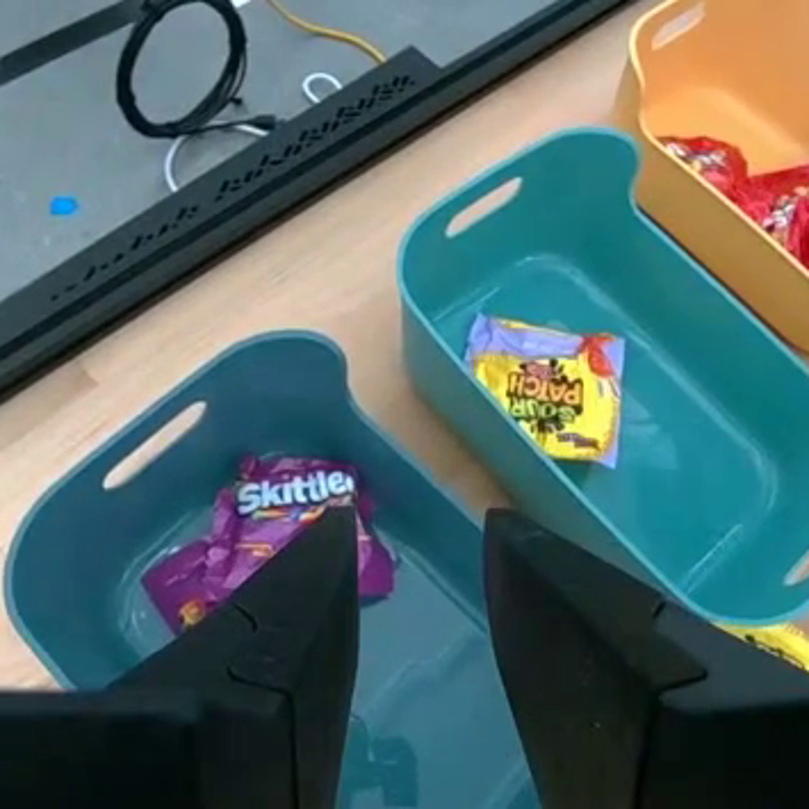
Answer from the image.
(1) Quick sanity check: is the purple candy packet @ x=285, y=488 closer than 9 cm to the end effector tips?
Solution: No.
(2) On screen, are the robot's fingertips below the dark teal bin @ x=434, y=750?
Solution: No.
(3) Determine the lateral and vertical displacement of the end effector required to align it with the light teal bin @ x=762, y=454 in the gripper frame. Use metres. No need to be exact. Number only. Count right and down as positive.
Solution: (0.18, 0.08)
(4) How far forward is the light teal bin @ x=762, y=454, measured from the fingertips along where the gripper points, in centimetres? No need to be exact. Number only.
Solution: 23
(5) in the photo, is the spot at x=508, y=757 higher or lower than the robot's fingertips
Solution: Lower.
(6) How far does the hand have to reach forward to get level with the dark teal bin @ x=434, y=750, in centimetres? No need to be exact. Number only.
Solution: 13
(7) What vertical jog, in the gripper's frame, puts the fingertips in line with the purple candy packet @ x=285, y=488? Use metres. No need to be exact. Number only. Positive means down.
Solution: 0.08
